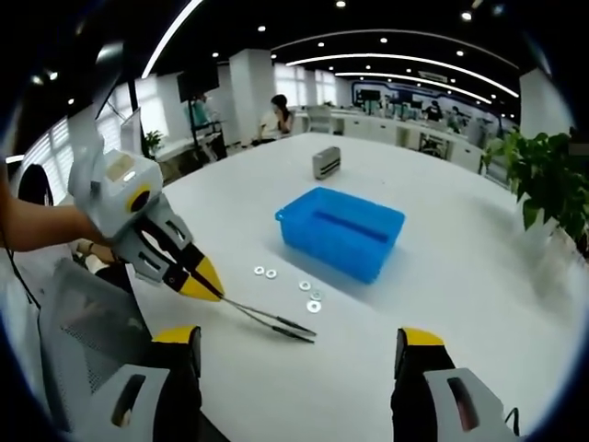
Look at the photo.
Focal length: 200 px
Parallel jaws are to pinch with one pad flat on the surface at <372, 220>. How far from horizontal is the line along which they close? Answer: 9 deg
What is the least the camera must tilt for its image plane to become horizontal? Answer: 56 deg
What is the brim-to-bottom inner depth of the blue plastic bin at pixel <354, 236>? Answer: 4.9 cm
